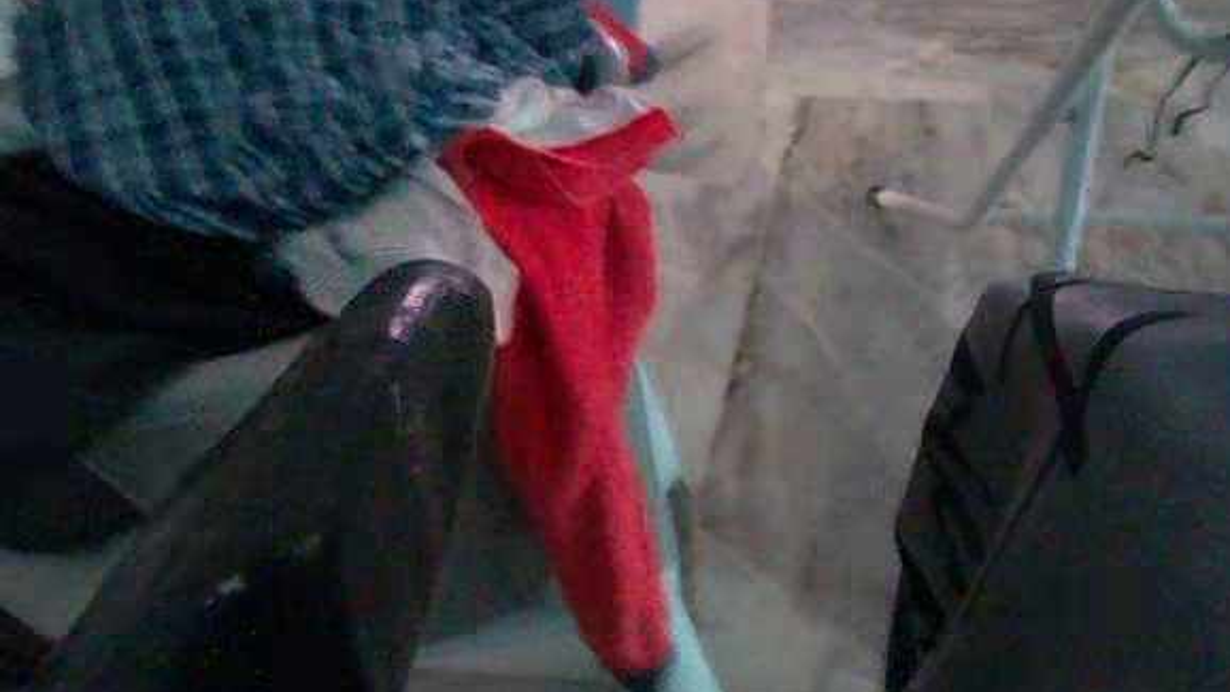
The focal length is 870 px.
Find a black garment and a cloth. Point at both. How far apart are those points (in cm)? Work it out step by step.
Black garment: pixel (1175, 637), depth ~ 5.4 cm
Cloth: pixel (239, 88), depth ~ 30.0 cm
Gap in the image plane ~ 20.6 cm
Depth gap = 30.0 - 5.4 = 24.6 cm
Straight-line distance = sqrt(gap in the image plane**2 + depth gap**2) = sqrt(20.6**2 + 24.6**2) = 32.1 cm
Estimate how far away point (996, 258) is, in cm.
114.5
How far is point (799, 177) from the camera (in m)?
1.282
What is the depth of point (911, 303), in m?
1.093
